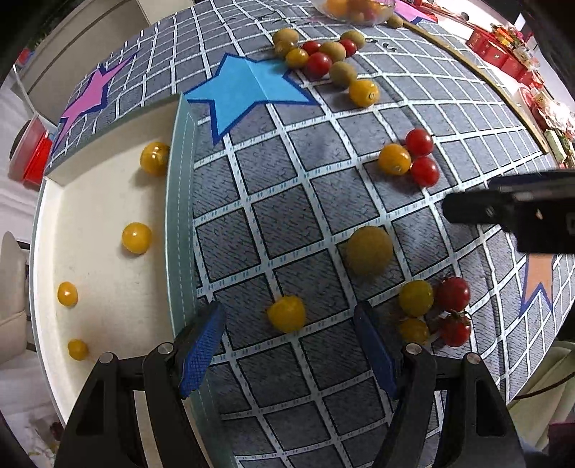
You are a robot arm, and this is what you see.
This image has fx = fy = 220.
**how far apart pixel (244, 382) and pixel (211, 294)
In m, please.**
approx. 0.059 m

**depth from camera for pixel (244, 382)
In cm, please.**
approx. 11.7 cm

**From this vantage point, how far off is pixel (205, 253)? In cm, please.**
approx. 13.2 cm

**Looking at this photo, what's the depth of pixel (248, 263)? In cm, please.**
approx. 13.0 cm

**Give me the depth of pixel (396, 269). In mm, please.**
approx. 125 mm

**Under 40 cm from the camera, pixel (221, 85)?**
yep

